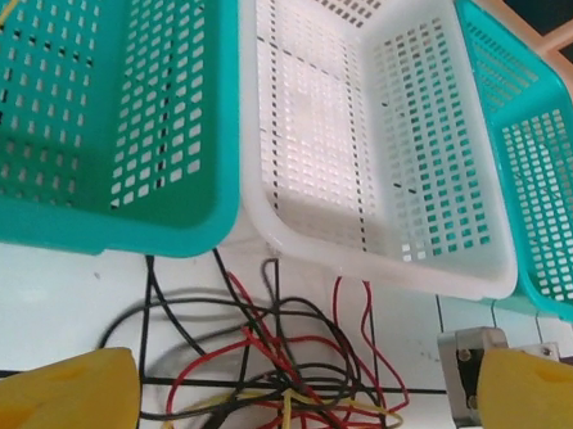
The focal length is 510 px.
hmm, the white basket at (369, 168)... left of my hand or right? Reply in plain English.
Relative to my fingers, the white basket is on my right.
The white basket: how far in front of the fingers, along the direction the hand points? Reply in plain English.
The gripper's remaining advance to be level with the white basket is 38.6 cm.
